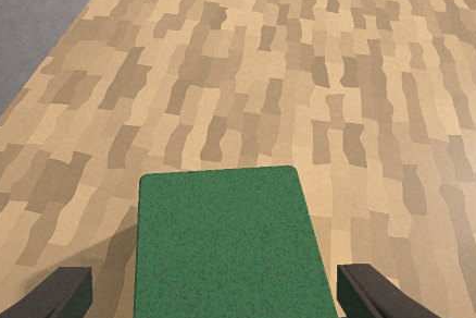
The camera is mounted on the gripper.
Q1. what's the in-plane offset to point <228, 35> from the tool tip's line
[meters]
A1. Shift 0.012 m right and 0.096 m up.

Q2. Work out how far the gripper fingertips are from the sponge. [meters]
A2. I'd put it at 0.051 m.

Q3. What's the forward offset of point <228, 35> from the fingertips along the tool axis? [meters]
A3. Roughly 0.227 m ahead of the tips.

